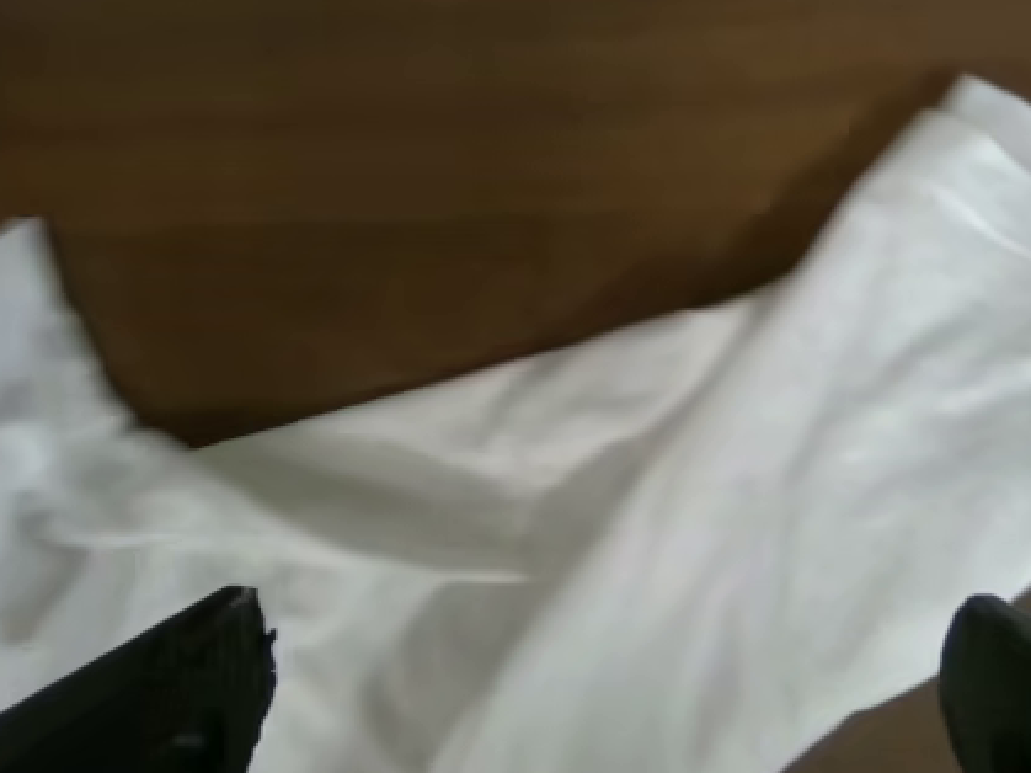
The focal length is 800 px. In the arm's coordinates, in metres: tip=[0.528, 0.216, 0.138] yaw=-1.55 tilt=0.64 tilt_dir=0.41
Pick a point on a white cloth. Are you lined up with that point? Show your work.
White cloth: pixel (616, 555)
Where the gripper would land if lowered vertically: (743, 536)
Gap right in the picture ≈ -0.037 m
Gap up in the picture ≈ -0.006 m
Picture right, in the arm's axes = (cos(yaw), sin(yaw)) = (cos(-1.55), sin(-1.55)) = (0.021, -1.000)
Picture up, in the arm's axes = (-sin(yaw), cos(yaw)) = (1.000, 0.021)
Move = gap right * picture right + gap up * picture up = -0.037 * (0.021, -1.000) + (-0.006) * (1.000, 0.021) = (-0.007, 0.037) m
Target = tip + move = (0.528, 0.216) + (-0.007, 0.037) = (0.521, 0.253) m
Distance to move = sqrt((-0.007)^2 + 0.037^2) = 0.038 m
Lined up (within 0.02 m)? 0.038 >= 0.02, so no
